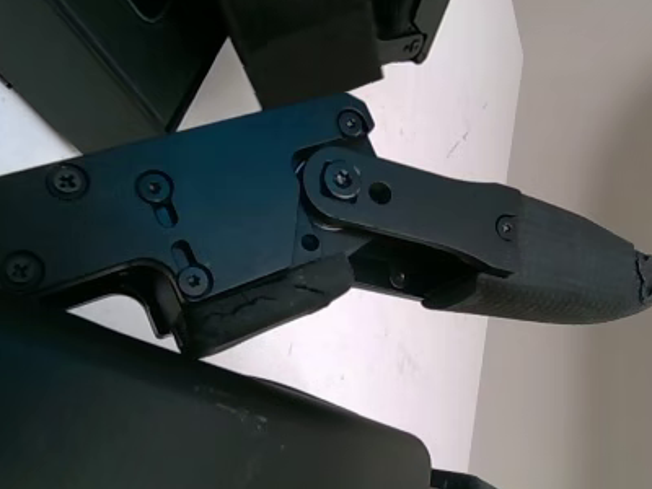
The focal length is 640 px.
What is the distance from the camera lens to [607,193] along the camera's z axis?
80.2cm

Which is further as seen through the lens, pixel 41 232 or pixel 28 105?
pixel 28 105

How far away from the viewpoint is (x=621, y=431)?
64.8 centimetres

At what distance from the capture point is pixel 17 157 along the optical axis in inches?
7.83

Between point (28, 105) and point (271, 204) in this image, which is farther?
point (28, 105)

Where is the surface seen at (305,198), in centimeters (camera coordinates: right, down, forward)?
(-0.3, -0.6, 8.5)

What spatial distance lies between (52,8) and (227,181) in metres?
0.113

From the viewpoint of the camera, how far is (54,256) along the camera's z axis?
2.91 inches

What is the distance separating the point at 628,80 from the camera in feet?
2.878

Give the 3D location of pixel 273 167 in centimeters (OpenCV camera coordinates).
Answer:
(-0.7, -1.0, 8.6)

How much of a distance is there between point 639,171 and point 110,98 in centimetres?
77.0

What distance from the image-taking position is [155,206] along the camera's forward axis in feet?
0.260

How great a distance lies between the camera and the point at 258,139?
87 millimetres

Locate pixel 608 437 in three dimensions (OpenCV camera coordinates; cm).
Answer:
(30.2, 20.7, 65.1)

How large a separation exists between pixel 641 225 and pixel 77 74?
0.737 m

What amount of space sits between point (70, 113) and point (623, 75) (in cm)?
87.0

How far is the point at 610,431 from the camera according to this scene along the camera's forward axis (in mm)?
653

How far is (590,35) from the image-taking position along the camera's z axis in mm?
943

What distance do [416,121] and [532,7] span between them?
2.023ft

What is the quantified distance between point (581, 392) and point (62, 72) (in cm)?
65.2
